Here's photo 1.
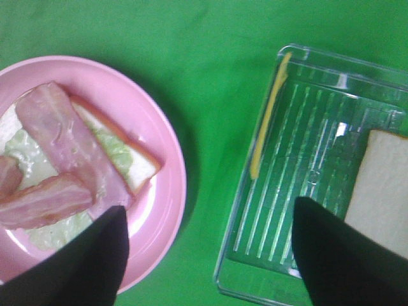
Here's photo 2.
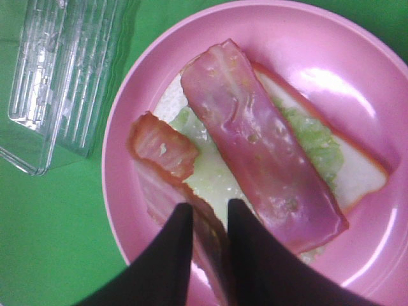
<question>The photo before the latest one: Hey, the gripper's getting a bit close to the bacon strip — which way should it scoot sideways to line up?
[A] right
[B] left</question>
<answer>B</answer>
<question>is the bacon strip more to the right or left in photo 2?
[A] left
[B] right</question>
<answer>B</answer>
